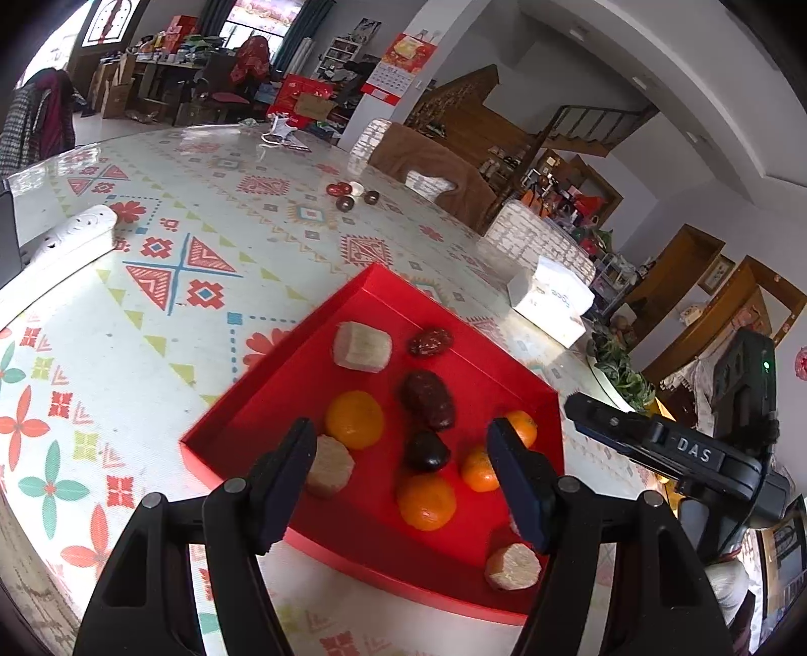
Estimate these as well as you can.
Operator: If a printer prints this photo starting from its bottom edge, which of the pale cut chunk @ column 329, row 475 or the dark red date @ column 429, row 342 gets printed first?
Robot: the pale cut chunk
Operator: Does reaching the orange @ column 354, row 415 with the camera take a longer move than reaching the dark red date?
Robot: no
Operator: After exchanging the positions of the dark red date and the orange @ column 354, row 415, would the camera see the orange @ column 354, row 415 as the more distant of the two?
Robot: yes
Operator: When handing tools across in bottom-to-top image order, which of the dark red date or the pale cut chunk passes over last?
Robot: the dark red date
